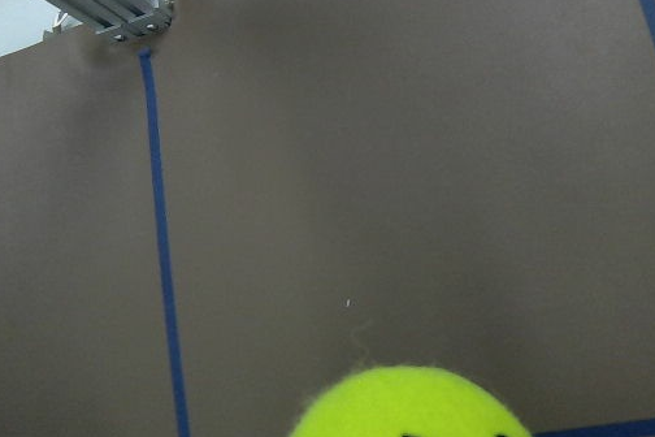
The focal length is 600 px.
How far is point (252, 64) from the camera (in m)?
0.498
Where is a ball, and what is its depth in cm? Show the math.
Location: (398, 419)
Edges: (302, 418), (516, 418)
Size in the image = 516 - 302 = 214 px
Real size: about 5.1 cm
Distance from the camera = focal length * real size / size in the image = 600 * 5.1 / 214 = 14.3 cm
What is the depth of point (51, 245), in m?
0.517
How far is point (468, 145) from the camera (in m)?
0.429
